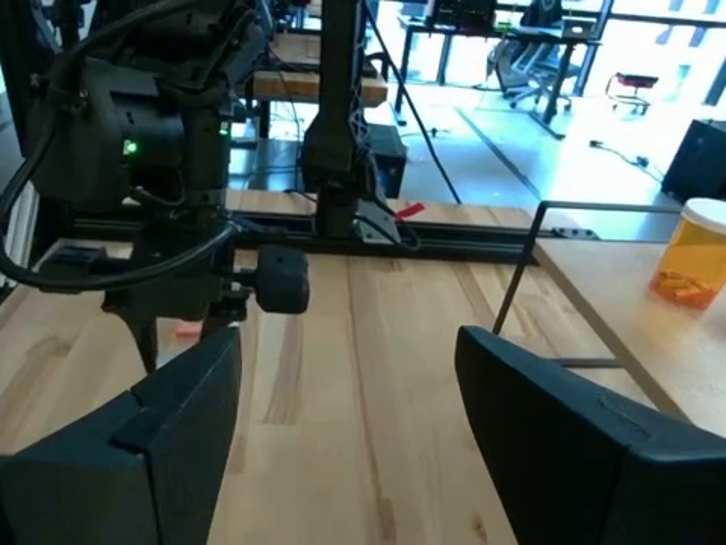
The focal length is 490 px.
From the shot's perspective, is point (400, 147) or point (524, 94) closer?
point (400, 147)

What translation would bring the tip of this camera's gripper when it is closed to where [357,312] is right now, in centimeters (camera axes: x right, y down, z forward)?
(-0.7, 2.7, 44.0)

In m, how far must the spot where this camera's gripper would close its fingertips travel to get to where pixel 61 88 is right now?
0.22

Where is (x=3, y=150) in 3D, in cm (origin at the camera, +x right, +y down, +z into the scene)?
(-221.3, -75.1, 279.1)

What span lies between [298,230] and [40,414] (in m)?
0.37

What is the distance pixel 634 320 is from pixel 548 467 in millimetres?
305

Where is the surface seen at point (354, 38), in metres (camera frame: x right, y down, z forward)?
(-0.009, -0.238, 0.497)

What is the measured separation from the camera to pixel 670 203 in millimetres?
3218

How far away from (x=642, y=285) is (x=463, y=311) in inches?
8.65

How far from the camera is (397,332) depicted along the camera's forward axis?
1.740 ft

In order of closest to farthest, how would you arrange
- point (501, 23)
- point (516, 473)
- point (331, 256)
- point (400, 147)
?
point (516, 473), point (331, 256), point (400, 147), point (501, 23)

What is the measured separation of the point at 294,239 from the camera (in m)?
0.63

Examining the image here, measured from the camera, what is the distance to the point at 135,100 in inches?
9.81

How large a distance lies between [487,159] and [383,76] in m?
2.00

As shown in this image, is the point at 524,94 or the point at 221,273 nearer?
the point at 221,273

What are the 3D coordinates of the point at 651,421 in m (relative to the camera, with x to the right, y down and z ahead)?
(0.038, 0.020, 0.068)

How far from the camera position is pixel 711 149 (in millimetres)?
3084

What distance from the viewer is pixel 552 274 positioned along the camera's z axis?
395 mm

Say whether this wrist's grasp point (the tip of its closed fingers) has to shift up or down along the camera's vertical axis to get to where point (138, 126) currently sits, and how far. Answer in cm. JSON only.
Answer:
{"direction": "up", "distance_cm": 9.4}

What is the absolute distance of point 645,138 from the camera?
4.09m

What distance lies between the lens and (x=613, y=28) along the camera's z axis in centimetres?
432.3

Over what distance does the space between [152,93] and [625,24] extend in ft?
16.60

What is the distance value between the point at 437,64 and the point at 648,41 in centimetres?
173.2

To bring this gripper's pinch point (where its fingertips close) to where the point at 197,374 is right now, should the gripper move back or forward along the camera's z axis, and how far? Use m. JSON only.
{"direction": "back", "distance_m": 0.032}

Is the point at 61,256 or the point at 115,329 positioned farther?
the point at 115,329

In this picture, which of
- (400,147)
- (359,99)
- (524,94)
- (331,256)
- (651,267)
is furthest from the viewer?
(524,94)

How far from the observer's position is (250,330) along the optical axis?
49.8 cm
